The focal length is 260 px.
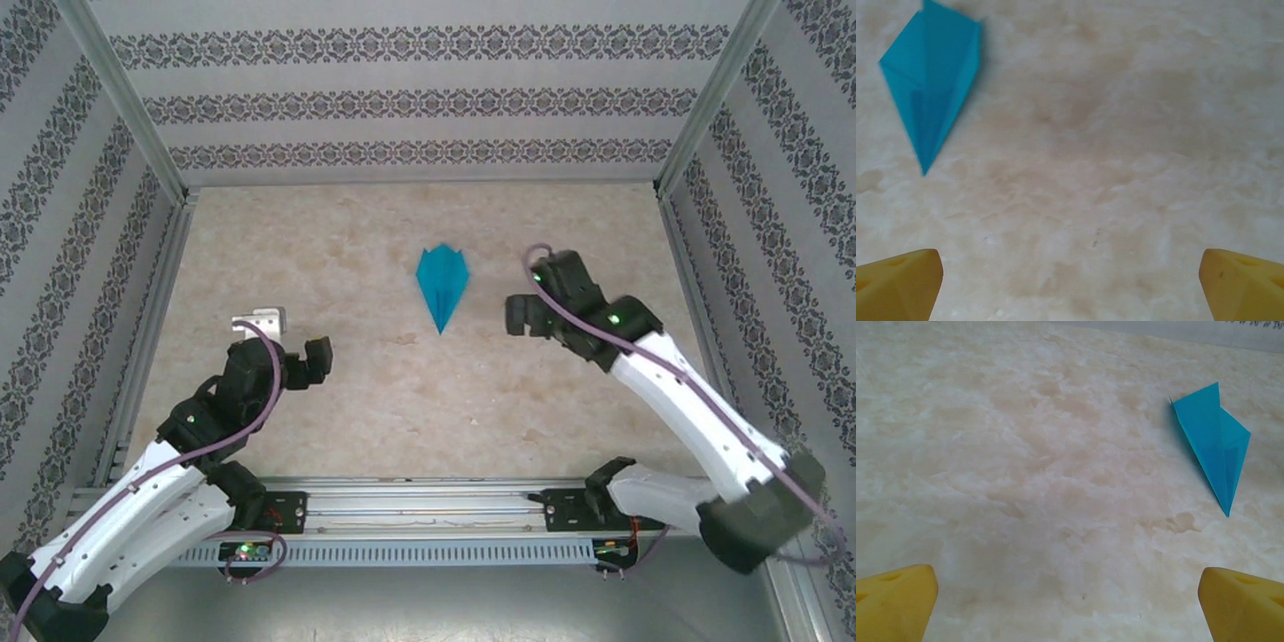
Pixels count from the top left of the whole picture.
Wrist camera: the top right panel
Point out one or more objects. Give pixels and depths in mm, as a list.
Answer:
- paper (934, 73): 299 mm

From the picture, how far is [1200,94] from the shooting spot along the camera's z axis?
32.5cm

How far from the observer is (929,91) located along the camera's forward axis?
295mm

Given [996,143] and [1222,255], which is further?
[996,143]

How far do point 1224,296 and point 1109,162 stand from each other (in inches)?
9.00

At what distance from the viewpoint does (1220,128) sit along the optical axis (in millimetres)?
315

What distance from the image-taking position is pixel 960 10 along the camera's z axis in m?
0.351

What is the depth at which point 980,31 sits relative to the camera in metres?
0.328

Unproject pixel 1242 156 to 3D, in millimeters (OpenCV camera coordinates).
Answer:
(203, -8, 308)

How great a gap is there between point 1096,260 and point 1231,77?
0.282 meters

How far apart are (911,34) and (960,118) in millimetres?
107

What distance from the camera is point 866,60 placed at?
0.334 m

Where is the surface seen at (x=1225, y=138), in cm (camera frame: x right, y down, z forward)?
(18.6, -2.9, 31.3)

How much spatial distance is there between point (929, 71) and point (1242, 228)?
0.392 metres

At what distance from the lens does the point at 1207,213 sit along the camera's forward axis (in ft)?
0.961

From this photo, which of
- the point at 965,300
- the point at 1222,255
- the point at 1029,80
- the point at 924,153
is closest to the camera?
the point at 1222,255

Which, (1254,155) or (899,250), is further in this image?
(1254,155)

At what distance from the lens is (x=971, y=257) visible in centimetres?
28.2
